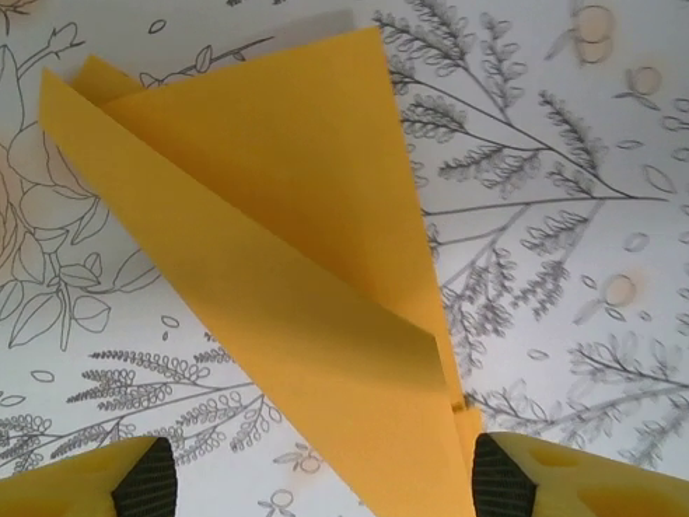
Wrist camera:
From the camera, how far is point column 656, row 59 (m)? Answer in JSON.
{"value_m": 0.141}

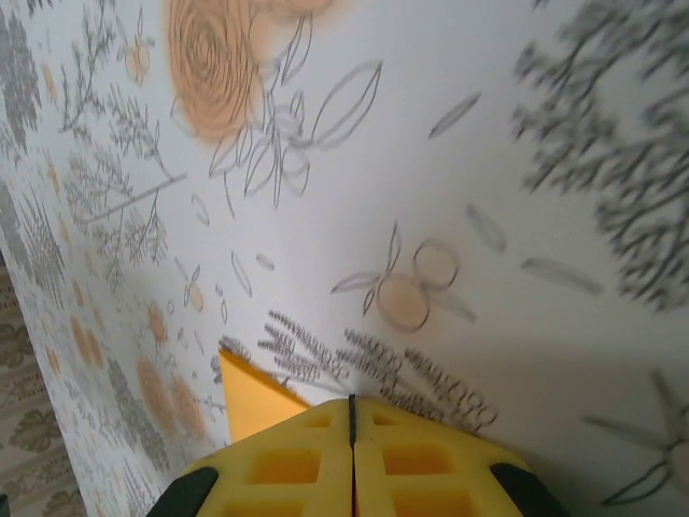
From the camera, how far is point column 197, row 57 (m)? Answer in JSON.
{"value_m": 0.105}

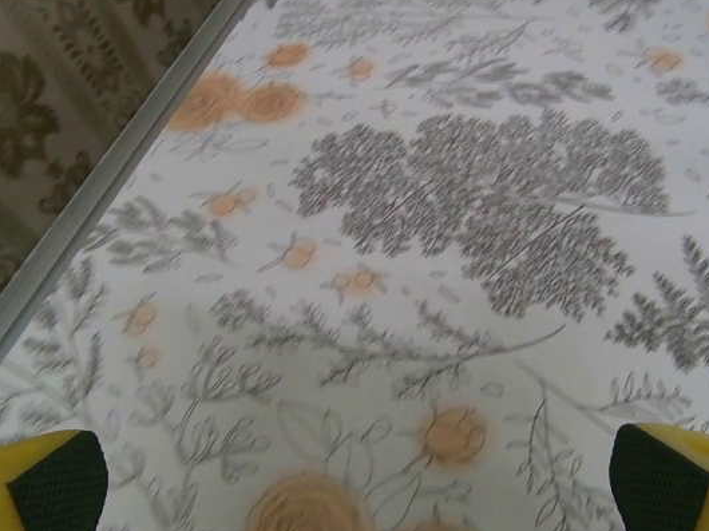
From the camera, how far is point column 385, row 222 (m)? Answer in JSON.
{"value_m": 0.220}

